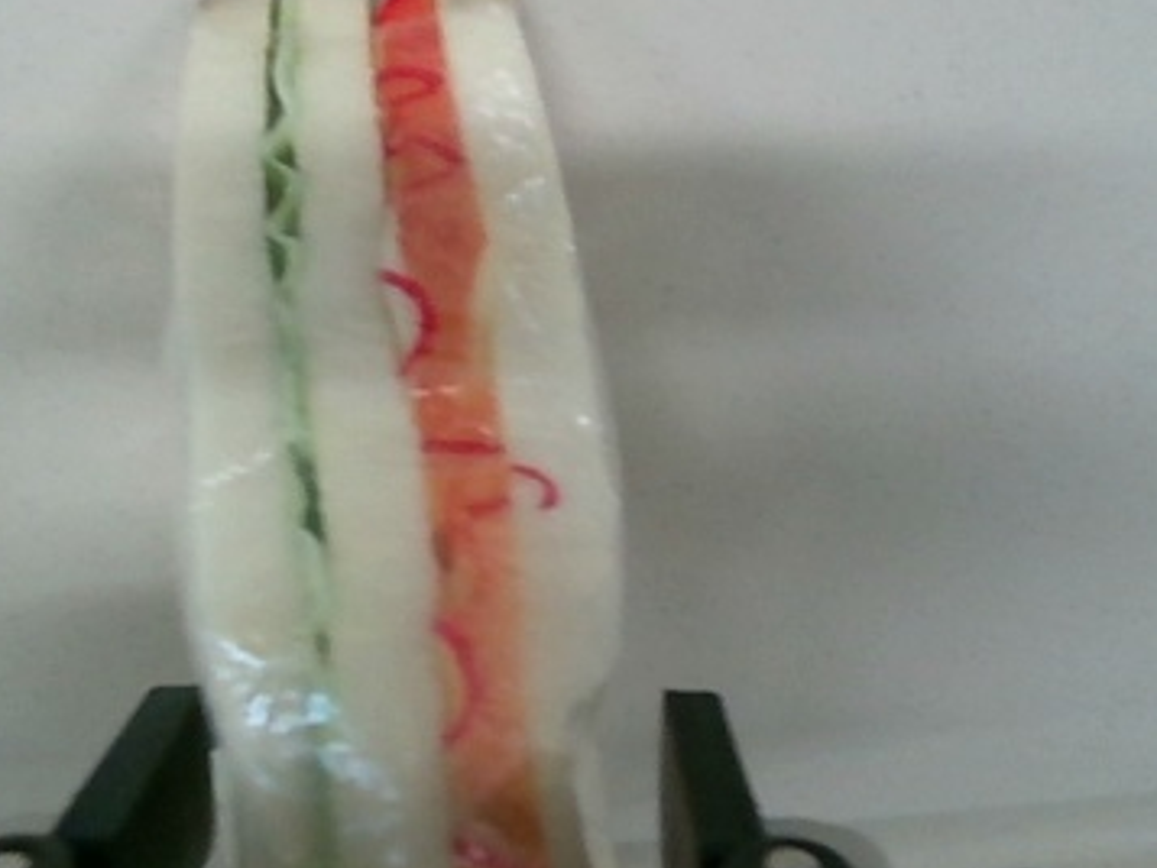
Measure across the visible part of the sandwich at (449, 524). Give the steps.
Physical span ≈ 4.8 cm
Edges: (182, 538), (619, 516)
Span in pixels = sqrt((619 - 182)^2 + (538 - 516)^2) = 438 px
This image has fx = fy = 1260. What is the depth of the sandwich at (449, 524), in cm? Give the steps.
Depth = focal length * physical span / span in pixels = 1260 * 4.8 / 438 = 13.8 cm
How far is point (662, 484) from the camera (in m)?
0.220
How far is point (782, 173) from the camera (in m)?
0.207
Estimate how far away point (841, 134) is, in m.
0.207
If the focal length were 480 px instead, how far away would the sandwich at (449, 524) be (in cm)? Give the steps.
Depth = focal length * physical span / span in pixels = 480 * 4.8 / 438 = 5.3 cm
